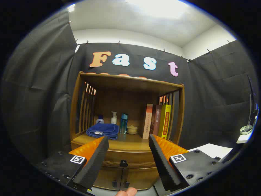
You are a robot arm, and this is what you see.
Q: From the camera's point of view, is the table @ 128,143 more than 20 cm away? Reply YES or NO.
A: YES
Q: Is pixel 88,74 more than 90 cm from where the picture was taken? Reply YES or NO.
A: NO
Q: What distance separates the drawer @ 125,156 from the camera (cm)?
A: ~35.9 cm
Q: I'm trying to figure out how much farther back pixel 170,60 is than pixel 72,77. Any idea (cm)?
A: ~42.1 cm
Q: From the camera's point of view, which is nearer: pixel 75,72 or pixel 135,147?
A: pixel 135,147
Q: Is the distance from the camera to pixel 120,112 smaller than the distance from the camera to pixel 175,59? Reply YES or NO.
A: YES
